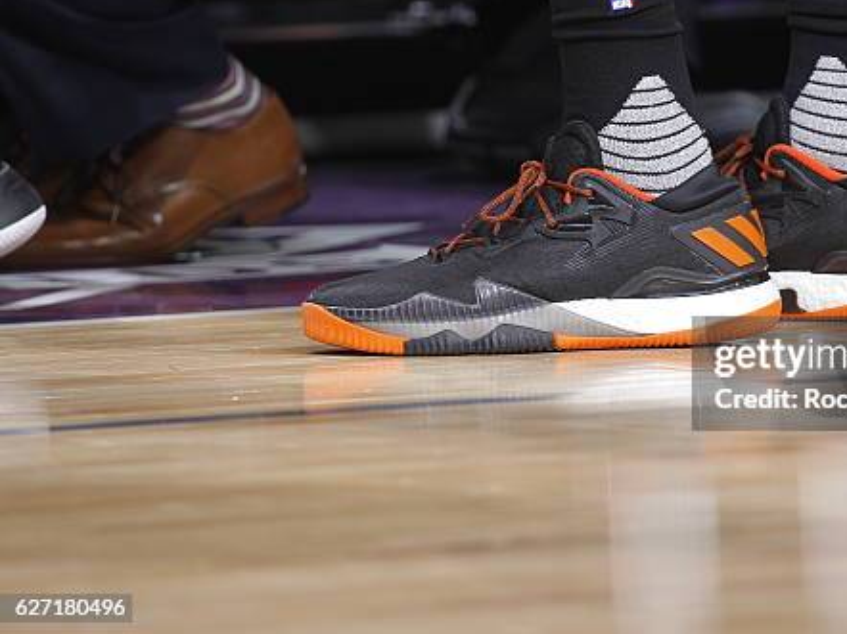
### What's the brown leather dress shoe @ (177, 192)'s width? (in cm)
9.7 cm.

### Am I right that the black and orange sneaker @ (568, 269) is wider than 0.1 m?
Yes.

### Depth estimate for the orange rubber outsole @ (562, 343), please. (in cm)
208.4 cm.

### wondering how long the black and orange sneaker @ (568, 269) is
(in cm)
29.7 cm.

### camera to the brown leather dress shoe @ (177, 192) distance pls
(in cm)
274.0 cm.

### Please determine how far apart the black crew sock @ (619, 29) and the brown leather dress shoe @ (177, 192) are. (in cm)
75.0 cm.

